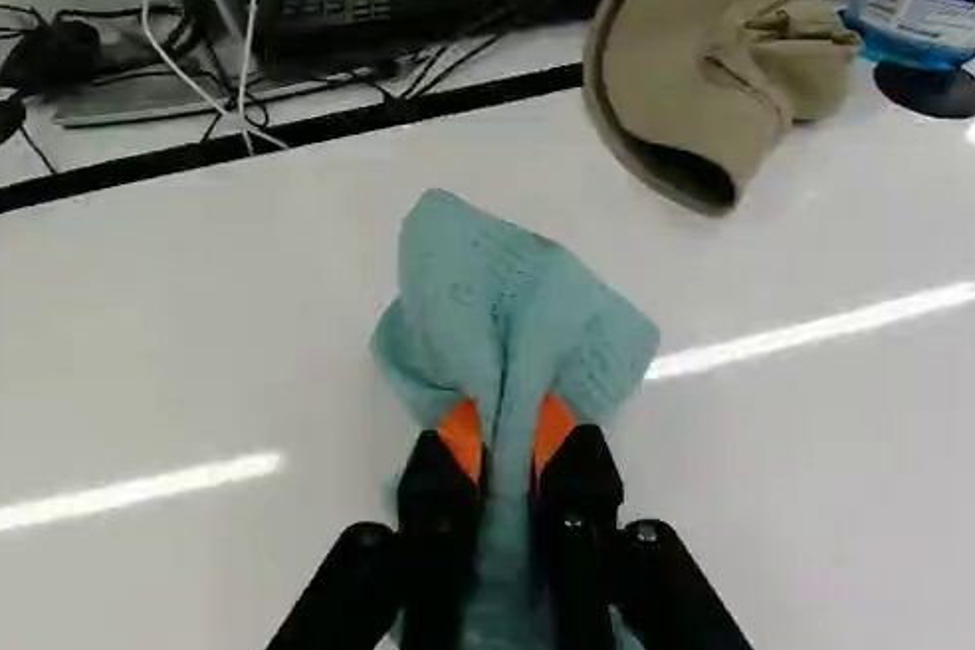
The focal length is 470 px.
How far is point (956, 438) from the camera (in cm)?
24.2
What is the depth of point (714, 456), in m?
0.245
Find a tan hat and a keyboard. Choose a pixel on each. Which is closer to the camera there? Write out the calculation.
Tan hat: pixel (712, 52), depth ≈ 37.2 cm
Keyboard: pixel (341, 22), depth ≈ 41.1 cm
Comparison: 37.2 < 41.1
Closer to the camera: tan hat
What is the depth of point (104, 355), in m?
0.296
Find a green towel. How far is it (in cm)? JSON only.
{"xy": [500, 320], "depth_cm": 15.7}
